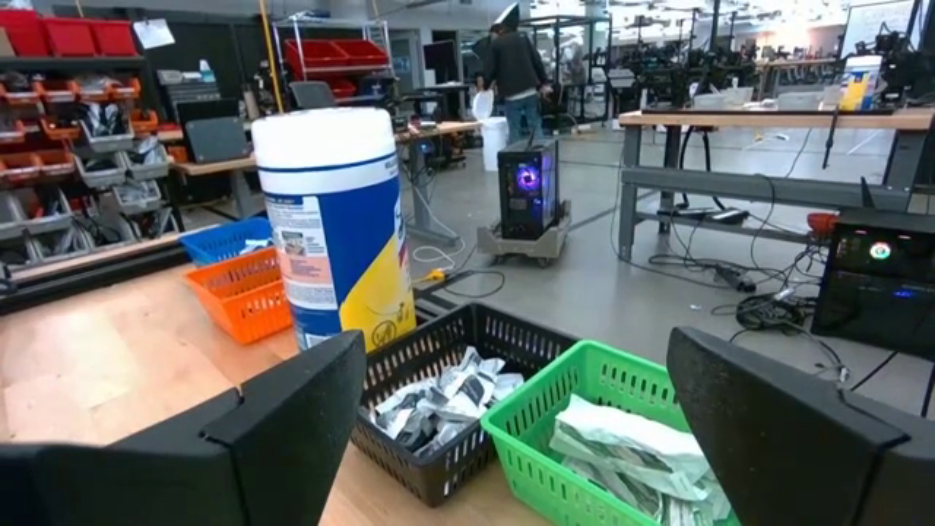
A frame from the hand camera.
Q: The gripper should point straight at the green bin @ x=615, y=379. How far must it move in each in-plane direction (mm)?
A: right by 86 mm; down by 127 mm
Q: What lateral offset do the fingertips have to make up to be aligned with the orange bin @ x=252, y=300 (mm)?
A: left by 216 mm
Q: How far ahead, along the approach direction, is the green bin @ x=615, y=379 from the gripper fingers (mm)?
A: 173 mm
Q: How much approach distance remains between the fingertips and the orange bin @ x=252, y=300 (mm)?
A: 305 mm
